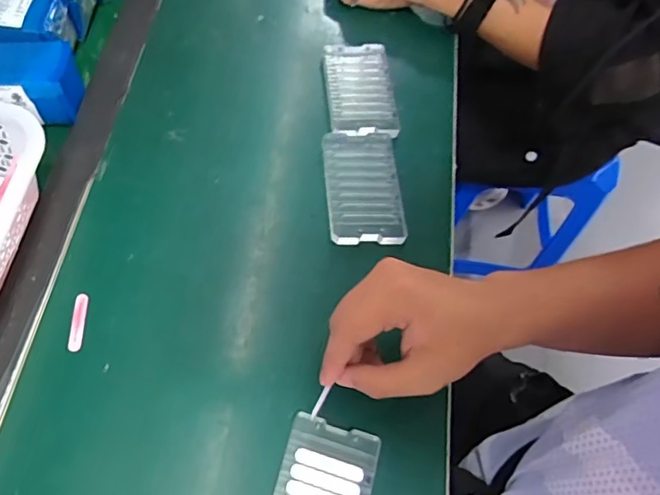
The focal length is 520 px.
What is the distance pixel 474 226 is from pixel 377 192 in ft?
3.19

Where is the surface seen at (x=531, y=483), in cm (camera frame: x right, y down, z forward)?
(13.3, 15.9, 36.7)

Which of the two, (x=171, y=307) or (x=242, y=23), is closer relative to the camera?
(x=171, y=307)

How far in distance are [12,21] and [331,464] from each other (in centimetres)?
52.1

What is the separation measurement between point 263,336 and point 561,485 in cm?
23.1

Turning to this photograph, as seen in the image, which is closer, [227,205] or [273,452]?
[273,452]

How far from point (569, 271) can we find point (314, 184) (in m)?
0.23

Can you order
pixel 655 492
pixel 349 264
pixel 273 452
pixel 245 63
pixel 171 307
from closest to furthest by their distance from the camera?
pixel 655 492 < pixel 273 452 < pixel 171 307 < pixel 349 264 < pixel 245 63

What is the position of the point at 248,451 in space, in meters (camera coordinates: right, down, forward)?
(-0.064, 0.160, 0.396)

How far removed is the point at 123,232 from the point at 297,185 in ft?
0.57

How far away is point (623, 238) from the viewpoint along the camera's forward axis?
2.18 metres

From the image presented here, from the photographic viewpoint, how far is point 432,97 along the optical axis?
1.983 feet

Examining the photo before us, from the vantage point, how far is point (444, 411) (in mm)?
414

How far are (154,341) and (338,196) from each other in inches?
8.64

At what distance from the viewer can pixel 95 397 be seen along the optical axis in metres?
0.39

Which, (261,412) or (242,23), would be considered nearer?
(261,412)

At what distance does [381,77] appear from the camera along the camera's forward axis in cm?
59.6

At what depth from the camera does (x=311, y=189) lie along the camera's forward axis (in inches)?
20.38

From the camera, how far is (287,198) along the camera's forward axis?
511mm

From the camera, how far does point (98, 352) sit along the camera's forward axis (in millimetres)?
406

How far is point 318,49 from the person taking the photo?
605 millimetres

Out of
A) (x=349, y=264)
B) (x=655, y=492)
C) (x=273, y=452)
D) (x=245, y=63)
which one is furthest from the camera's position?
(x=245, y=63)

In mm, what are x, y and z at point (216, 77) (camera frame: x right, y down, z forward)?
(-125, -185, 573)
